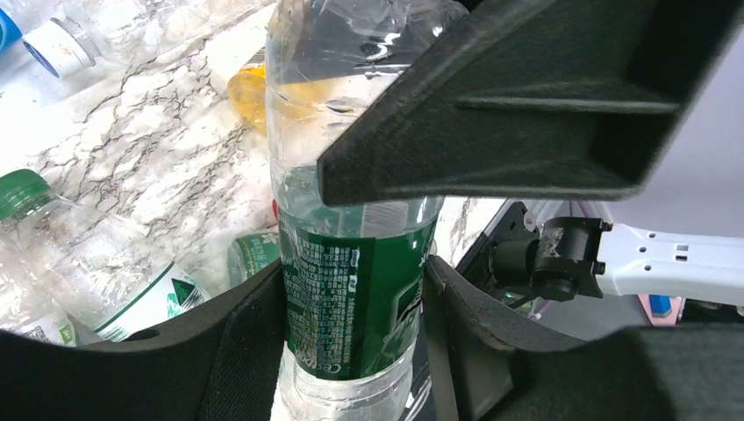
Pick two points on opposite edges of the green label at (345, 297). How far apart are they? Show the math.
True span ≈ 4.3 cm
Endpoints: (286, 294), (420, 303)
Apparent span = √((420 - 286)² + (303 - 294)²) = 134 px
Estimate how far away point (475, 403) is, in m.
0.08
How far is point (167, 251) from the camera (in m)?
0.30
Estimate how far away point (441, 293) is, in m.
0.11
